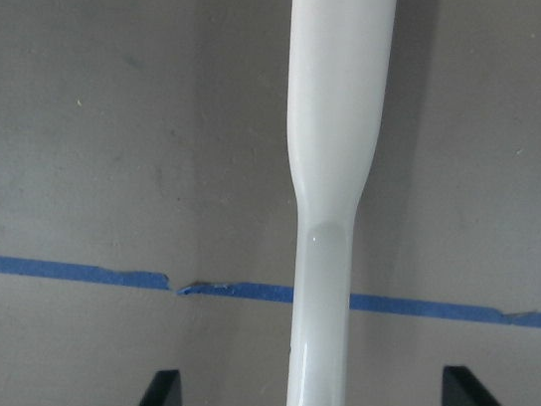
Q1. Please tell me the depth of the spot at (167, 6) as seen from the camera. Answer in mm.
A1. 222 mm

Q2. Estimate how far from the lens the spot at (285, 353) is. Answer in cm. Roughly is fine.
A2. 27 cm

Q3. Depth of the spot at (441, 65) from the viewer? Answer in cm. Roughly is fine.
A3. 23 cm

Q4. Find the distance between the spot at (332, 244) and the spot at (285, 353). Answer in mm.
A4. 106 mm

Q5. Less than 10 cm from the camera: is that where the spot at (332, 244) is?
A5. no

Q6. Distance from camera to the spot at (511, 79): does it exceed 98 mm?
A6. yes

